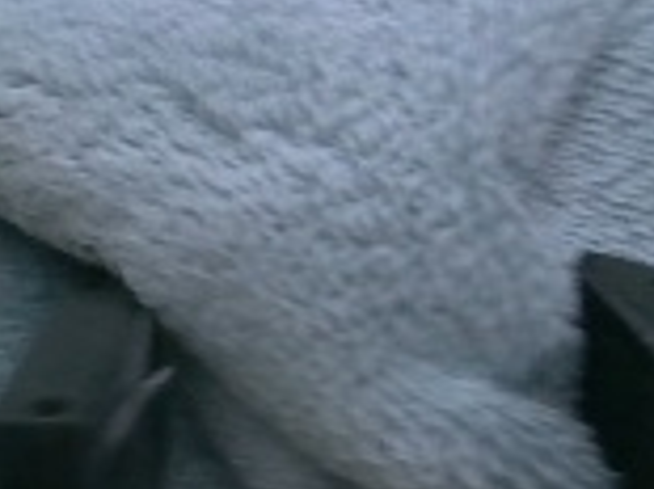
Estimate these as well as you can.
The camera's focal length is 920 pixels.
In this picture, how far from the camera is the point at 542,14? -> 10.6cm
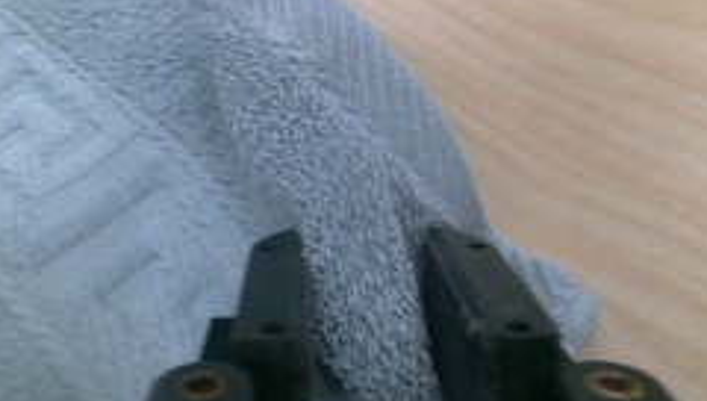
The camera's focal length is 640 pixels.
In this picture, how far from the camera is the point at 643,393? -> 7.0cm
